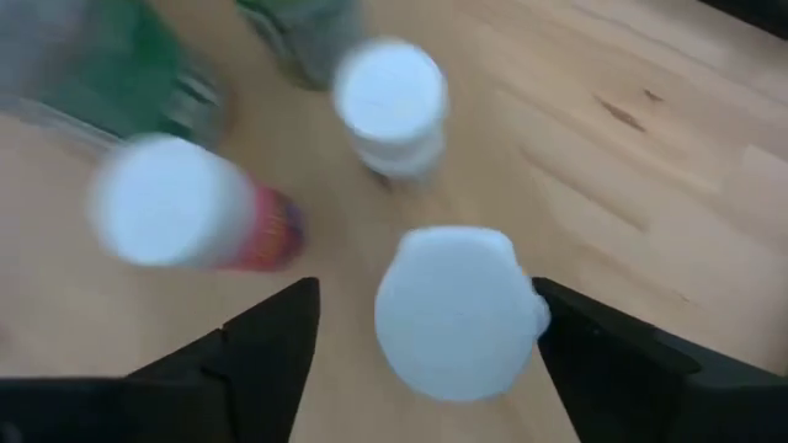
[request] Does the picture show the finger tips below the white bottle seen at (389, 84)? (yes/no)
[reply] Yes.
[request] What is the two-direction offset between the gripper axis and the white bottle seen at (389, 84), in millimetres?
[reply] Move 11 mm to the left and 53 mm up.
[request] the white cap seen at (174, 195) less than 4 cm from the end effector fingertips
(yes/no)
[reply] no
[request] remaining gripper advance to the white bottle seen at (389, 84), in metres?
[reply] The white bottle seen at (389, 84): 0.032 m.
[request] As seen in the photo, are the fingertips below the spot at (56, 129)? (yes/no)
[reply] Yes.
